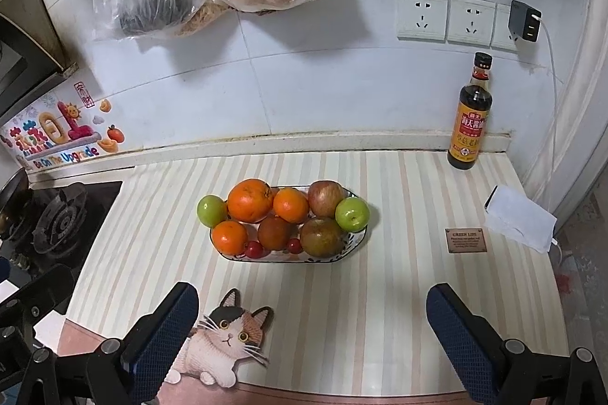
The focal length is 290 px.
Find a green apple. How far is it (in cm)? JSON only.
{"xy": [353, 212], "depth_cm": 42.3}
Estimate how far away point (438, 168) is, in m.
0.545
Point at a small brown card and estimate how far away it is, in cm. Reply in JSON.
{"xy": [461, 240], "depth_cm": 43.8}
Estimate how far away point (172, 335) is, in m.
0.086
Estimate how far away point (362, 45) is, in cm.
42.7
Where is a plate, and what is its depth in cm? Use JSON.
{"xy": [353, 240], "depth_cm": 45.1}
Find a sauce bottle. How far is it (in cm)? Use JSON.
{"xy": [476, 102], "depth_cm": 41.4}
